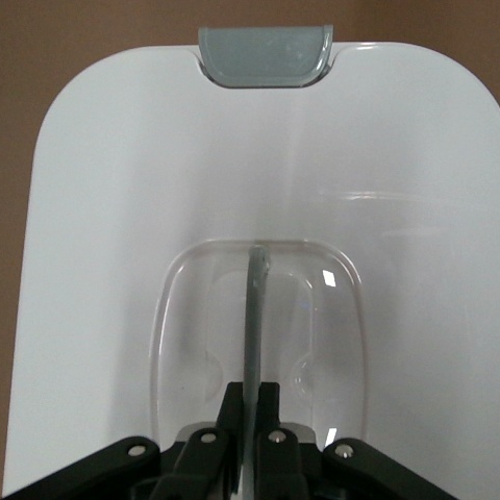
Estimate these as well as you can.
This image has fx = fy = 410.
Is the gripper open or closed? The gripper is nearly closed, with its jaws around a thin grey strip.
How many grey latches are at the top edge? Just one.
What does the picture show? A black gripper is at a thin grey strip on a clear, rounded piece set against a white, round-cornered surface with a grey clip at its top edge, on a brown background.
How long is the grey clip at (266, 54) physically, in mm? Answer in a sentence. It comes to about 58 mm.
